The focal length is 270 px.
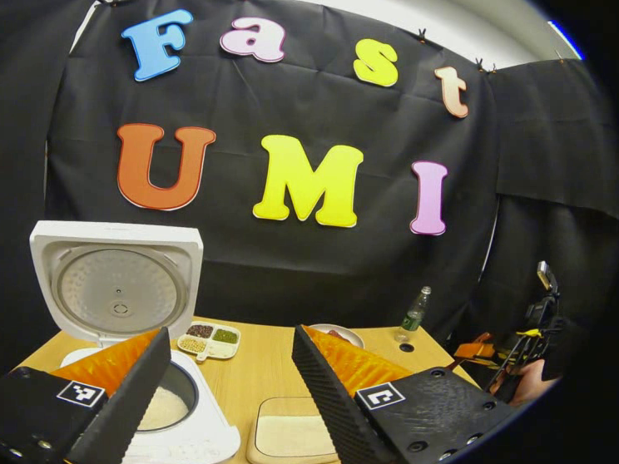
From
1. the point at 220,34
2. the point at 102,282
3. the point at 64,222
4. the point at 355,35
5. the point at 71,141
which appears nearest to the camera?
the point at 64,222

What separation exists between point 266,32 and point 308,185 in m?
0.634

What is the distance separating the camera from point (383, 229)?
2.827 feet

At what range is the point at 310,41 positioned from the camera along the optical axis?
0.712 meters

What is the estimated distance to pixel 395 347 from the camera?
0.689m

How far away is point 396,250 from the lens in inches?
34.59

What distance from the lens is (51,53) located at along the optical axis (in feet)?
1.094

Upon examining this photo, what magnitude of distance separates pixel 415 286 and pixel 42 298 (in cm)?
131.0

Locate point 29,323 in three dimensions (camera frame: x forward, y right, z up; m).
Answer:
(0.439, -0.858, -0.377)

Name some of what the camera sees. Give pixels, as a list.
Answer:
- open rice cooker [165, 422]
- rice tray [291, 436]

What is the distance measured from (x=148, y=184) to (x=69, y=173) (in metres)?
0.289

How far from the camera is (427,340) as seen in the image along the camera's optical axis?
736 millimetres

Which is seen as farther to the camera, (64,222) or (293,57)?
(293,57)

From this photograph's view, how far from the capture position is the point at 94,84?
525mm

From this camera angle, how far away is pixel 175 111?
66.0 centimetres

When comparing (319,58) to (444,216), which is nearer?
(319,58)

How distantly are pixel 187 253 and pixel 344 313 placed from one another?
0.723 m

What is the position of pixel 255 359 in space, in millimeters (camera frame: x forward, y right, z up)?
(562, -111, -350)
